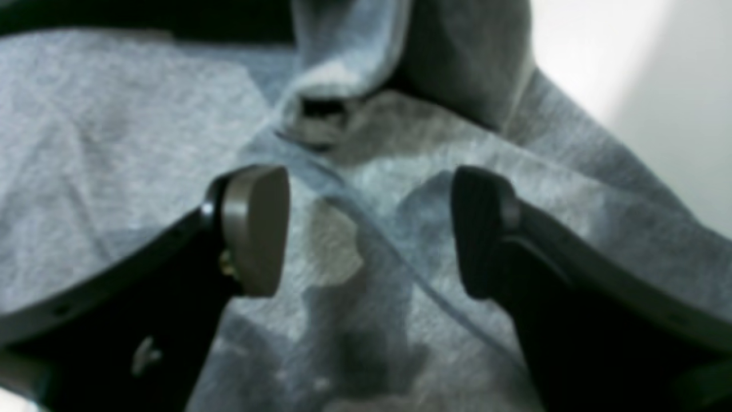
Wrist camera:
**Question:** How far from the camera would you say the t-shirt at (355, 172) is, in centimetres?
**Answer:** 12.0 cm

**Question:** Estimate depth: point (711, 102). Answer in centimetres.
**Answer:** 13.4 cm

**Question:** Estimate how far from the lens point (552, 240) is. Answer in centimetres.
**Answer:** 6.8 cm

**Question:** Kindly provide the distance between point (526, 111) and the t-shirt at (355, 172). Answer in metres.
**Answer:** 0.076 m

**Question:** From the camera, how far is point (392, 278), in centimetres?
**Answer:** 12.6 cm

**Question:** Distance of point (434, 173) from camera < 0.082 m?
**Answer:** no

